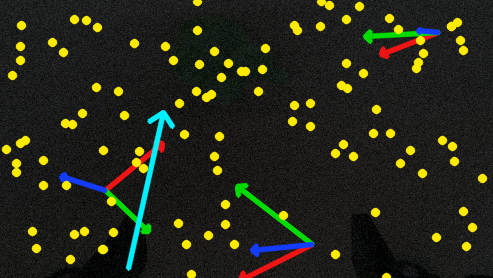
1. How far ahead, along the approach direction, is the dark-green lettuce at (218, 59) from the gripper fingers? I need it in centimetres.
28.5 cm
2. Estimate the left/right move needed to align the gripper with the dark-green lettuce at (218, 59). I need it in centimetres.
Left 5.4 cm
